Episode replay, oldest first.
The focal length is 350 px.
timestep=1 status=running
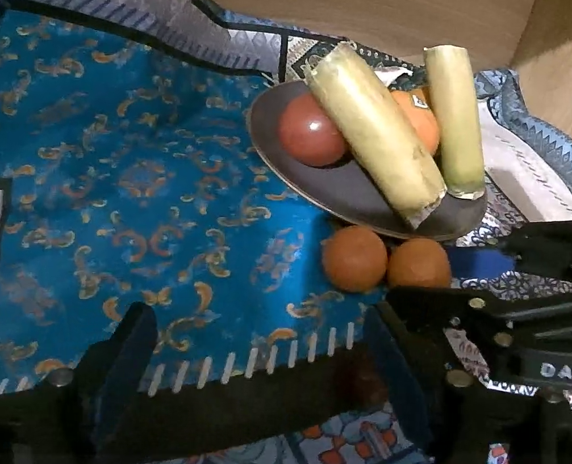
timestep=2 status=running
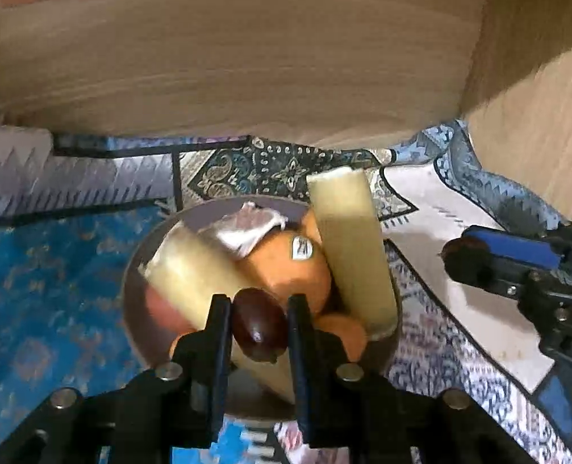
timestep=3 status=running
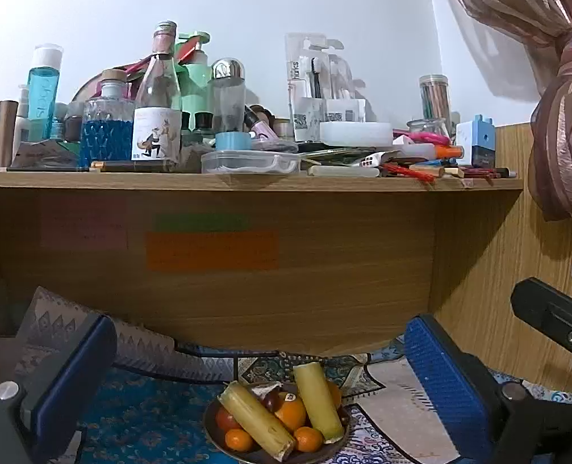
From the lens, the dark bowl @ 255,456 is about 35.7cm away.
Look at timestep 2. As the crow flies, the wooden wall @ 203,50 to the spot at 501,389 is 35.9cm.
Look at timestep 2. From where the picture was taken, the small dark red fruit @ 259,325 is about 10.6cm away.
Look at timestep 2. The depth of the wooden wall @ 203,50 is 25.9cm.
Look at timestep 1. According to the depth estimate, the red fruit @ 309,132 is 20.7cm from the camera.
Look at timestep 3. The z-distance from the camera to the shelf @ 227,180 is 31.0cm.
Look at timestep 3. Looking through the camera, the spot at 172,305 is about 52.7cm away.
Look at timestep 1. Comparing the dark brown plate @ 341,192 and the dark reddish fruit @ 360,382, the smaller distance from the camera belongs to the dark reddish fruit.
